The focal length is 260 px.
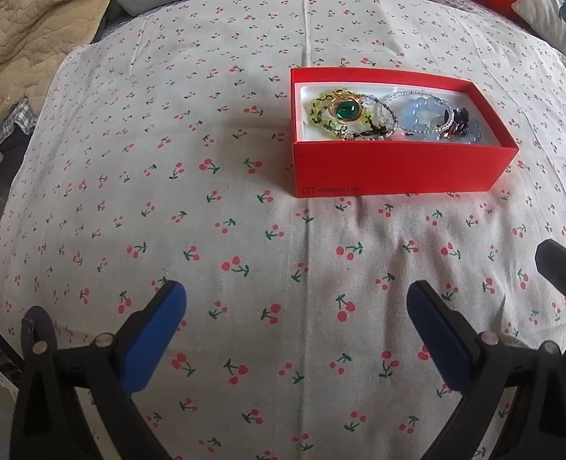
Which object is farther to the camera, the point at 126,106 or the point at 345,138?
the point at 126,106

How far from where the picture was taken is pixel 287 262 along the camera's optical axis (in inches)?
6.79

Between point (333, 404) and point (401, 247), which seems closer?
point (333, 404)

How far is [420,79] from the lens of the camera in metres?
0.183

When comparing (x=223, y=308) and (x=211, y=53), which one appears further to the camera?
(x=211, y=53)

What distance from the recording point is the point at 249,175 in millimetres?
200

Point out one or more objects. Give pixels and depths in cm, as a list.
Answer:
- open red box (392, 171): 16.6 cm

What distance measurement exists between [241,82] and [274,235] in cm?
18.8

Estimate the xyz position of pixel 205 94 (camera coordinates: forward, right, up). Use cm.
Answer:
(25.8, -8.9, 15.0)

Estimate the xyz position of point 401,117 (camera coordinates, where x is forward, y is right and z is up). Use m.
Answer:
(0.174, 0.091, 0.085)

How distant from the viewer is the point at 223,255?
0.176 metres

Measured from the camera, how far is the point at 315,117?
7.07 inches

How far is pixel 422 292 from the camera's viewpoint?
0.307 feet

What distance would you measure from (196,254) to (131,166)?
0.122m

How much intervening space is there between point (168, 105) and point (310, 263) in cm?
23.8

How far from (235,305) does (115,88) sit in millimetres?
383

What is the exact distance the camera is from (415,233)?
0.173 m

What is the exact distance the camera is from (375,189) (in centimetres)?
18.4
